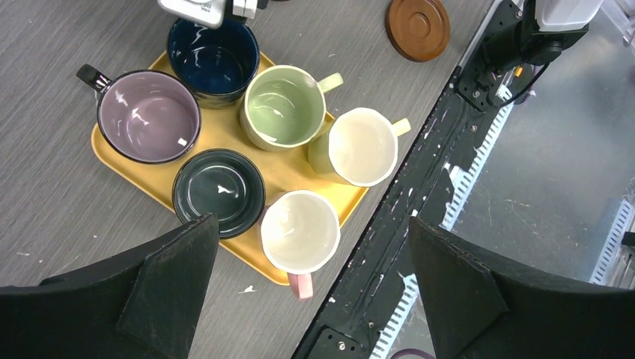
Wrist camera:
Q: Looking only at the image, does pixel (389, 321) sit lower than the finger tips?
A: yes
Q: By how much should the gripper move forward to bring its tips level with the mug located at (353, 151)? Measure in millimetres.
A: 183 mm
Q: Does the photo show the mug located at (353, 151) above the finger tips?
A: yes
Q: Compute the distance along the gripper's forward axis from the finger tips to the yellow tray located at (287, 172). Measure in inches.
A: 8.1 in
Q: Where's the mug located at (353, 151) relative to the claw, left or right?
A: right
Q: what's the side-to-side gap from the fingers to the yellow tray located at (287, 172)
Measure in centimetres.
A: left 3.7 cm
